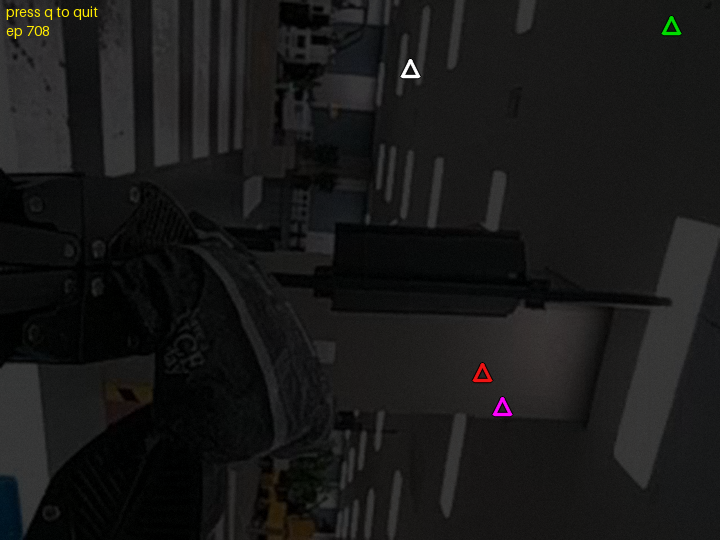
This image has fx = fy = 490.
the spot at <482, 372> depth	2.55 m.
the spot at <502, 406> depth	2.60 m.
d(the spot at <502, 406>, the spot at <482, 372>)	0.23 m.
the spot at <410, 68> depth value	8.01 m.
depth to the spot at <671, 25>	2.23 m.
